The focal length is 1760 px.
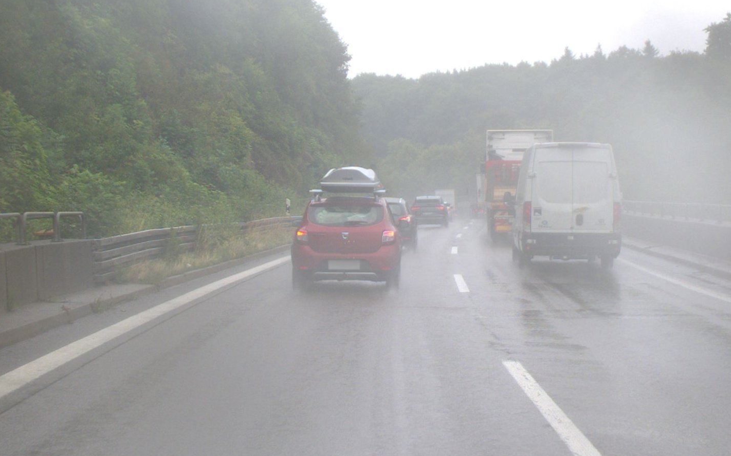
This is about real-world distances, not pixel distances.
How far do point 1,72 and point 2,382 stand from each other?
97.7ft

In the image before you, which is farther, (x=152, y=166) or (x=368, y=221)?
(x=152, y=166)

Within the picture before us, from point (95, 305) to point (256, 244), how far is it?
59.2 feet

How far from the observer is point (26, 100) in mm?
40282

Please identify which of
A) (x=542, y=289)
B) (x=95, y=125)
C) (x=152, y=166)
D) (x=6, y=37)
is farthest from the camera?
(x=152, y=166)

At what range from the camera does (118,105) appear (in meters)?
54.1

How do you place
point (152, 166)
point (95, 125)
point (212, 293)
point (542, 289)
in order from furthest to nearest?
point (152, 166) → point (95, 125) → point (542, 289) → point (212, 293)

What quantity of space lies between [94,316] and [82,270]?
3.38 meters

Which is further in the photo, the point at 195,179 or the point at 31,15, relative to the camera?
the point at 195,179

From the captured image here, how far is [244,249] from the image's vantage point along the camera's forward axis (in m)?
38.2

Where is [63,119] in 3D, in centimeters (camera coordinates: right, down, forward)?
(-745, -267, 4343)

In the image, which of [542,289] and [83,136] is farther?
[83,136]

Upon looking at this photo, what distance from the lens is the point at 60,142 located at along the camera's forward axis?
42.2 m

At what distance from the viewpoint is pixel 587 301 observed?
34280 millimetres

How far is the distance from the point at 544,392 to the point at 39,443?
4439mm

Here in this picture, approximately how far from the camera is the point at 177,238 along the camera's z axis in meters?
32.9

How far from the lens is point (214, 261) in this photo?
33228mm

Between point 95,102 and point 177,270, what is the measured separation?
56.1 feet

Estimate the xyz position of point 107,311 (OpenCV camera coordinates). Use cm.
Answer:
(-322, 103, 2196)

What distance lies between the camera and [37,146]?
131 feet

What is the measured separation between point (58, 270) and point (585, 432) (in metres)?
12.4

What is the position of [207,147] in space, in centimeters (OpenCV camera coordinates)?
(-545, -279, 6094)

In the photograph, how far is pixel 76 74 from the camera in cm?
4637
